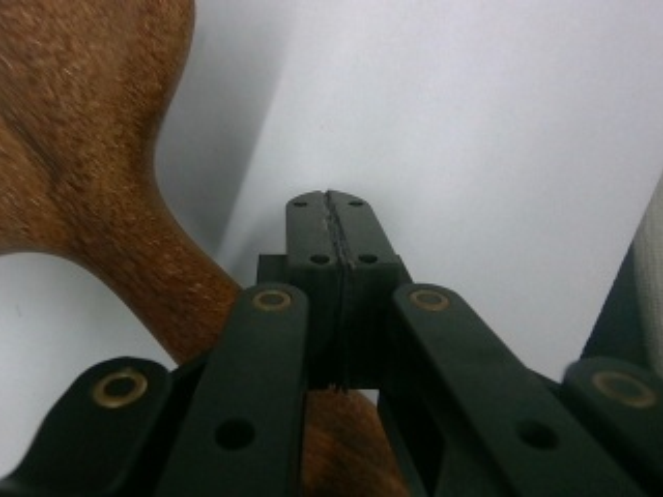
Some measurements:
Given the surface at 344,421 and the surface at 386,85, the farther one from the lens is the surface at 386,85.
Relative to the camera, the surface at 202,61 sits at a depth of four inches.
The estimated depth of the surface at 577,172 from the camera is four inches.
The scene depth at the surface at 579,282 is five inches.
